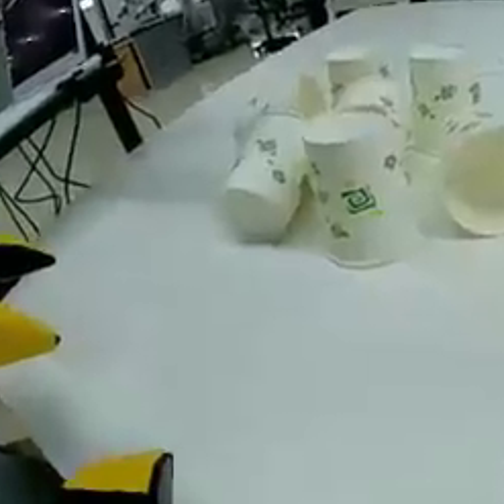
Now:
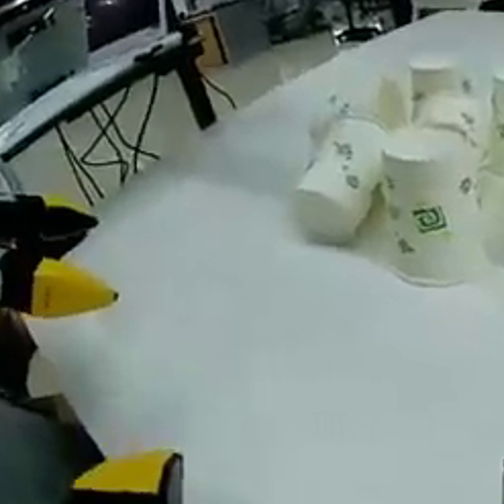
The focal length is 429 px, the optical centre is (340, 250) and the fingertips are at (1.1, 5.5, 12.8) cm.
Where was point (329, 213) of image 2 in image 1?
[259, 210]
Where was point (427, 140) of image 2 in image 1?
[347, 123]
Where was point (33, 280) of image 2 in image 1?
out of view
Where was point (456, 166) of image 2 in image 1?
[378, 144]
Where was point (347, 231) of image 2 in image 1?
[280, 227]
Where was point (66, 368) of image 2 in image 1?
[29, 411]
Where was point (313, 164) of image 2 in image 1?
[238, 163]
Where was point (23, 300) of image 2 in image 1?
out of view
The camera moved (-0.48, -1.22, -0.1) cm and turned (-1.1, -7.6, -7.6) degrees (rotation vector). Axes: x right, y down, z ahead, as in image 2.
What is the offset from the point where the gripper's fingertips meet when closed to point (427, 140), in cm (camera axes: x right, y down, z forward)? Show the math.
In image 1: (347, 123)
Lens distortion: small
Without the rotation = (347, 123) rotated by (1.1, 7.6, 7.6) degrees = (422, 118)
Parallax in y = 118 - 140 = -22 px
Pixels from centre = 118 - 250 = -132 px
Depth = (focal length · move down - pixels from centre · move ahead) / parallax = (429 · (-1.22) - (-132) · (-0.1)) / (-22) = (-523.38 - 13.2) / (-22) = -536.58 / (-22) = 24.4 cm
Right of the camera ≈ 5.2 cm
Down from the camera ≈ -6.5 cm
Offset = (right, down, depth) - fingertips = (5.2, -6.5, 24.4) - (1.1, 5.5, 12.8) = (4.1, -12.0, 11.6) cm
Is that point where the fingertips would close? no
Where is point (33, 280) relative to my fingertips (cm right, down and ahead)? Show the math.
In image 1: out of view, so can't triangulate
Depth by eye ≈ 17.9 cm
Right of the camera ≈ -15.7 cm
Down from the camera ≈ 1.5 cm
Offset = (right, down, depth) - fingertips = (-15.7, 1.5, 17.9) - (1.1, 5.5, 12.8) = (-16.8, -4.0, 5.1) cm
Is that point where the fingertips would close? no
